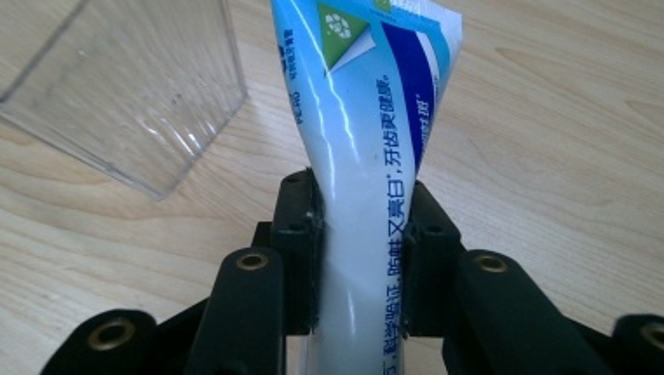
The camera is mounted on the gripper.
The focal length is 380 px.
<question>What distance separates the point at (14, 196) from the camera?
(A) 38.6 cm
(B) 78.1 cm
(C) 19.1 cm
(D) 157.9 cm</question>
<answer>(C) 19.1 cm</answer>
<question>Please tell me the depth of the point at (652, 72) as seen from the camera.
(A) 10.6 cm
(B) 95.1 cm
(C) 22.0 cm
(D) 45.7 cm</question>
<answer>(C) 22.0 cm</answer>
<question>Am I right that the point at (98, 204) is closer to the camera than the point at (257, 39), or not?
(A) No
(B) Yes</question>
<answer>(B) Yes</answer>
<question>Is the point at (528, 201) nearer to the point the photo was taken from than the point at (602, 0)?
(A) Yes
(B) No</question>
<answer>(A) Yes</answer>
<question>What's the z-distance of the point at (398, 279) from the camera?
(A) 17.8 cm
(B) 8.4 cm</question>
<answer>(B) 8.4 cm</answer>
<question>Work out how far the point at (602, 0) is from the point at (528, 201).
(A) 14.2 cm
(B) 28.6 cm
(C) 117.1 cm
(D) 57.9 cm</question>
<answer>(A) 14.2 cm</answer>
